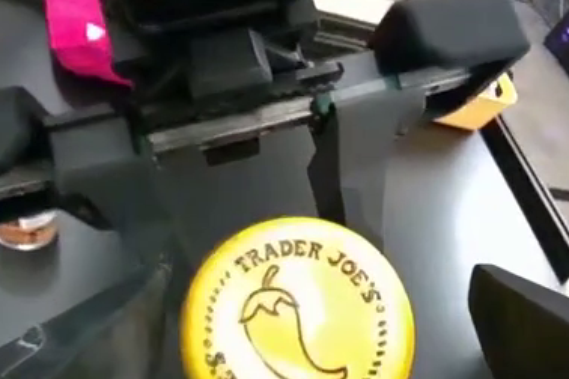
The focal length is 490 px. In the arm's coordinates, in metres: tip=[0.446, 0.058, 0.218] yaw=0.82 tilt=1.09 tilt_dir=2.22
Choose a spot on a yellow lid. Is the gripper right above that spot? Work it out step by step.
Yellow lid: at (297, 316)
Where the gripper would land: (330, 290)
Gap right in the picture: about -0.012 m
Gap up in the picture: about -0.014 m
Picture right, in the arm's axes = (cos(yaw), sin(yaw)) = (cos(0.82), sin(0.82)) = (0.682, 0.731)
Picture up, in the arm's axes = (-sin(yaw), cos(yaw)) = (-0.731, 0.682)
Move = gap right * picture right + gap up * picture up = -0.012 * (0.682, 0.731) + (-0.014) * (-0.731, 0.682) = (0.002, -0.018) m
Target = tip + move = (0.446, 0.058) + (0.002, -0.018) = (0.448, 0.040) m
Length of the move = sqrt(0.002^2 + (-0.018)^2) = 0.018 m
Lined up (within 0.02 m)? 0.018 < 0.02, so yes
